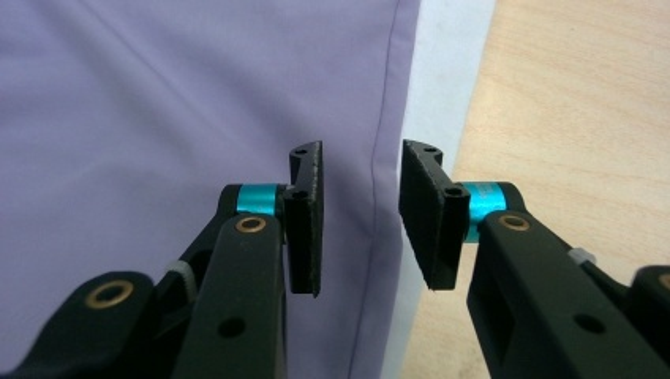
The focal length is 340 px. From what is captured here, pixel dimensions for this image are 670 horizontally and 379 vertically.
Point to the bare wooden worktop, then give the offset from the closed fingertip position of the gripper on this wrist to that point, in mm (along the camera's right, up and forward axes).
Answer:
(575,119), offset (109, 41, 54)

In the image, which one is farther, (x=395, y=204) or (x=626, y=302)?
(x=395, y=204)

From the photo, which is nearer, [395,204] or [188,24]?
[395,204]

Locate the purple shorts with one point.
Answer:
(157,111)

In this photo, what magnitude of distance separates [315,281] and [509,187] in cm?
5.4

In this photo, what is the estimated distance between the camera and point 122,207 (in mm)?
121

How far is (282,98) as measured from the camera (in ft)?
0.465

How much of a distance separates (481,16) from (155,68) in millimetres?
152

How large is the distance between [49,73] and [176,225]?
0.311 ft

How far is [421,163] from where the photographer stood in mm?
94

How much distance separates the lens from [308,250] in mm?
83

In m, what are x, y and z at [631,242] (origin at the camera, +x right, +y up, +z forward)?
(0.124, -0.022, 0.142)

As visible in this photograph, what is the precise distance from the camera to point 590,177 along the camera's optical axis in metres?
0.154

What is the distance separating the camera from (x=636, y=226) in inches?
5.70

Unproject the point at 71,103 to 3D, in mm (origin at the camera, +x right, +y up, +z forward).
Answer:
(-108, 35, 140)

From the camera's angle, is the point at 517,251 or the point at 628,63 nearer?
the point at 517,251

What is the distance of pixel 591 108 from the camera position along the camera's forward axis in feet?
0.553

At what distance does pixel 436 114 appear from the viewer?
145 millimetres
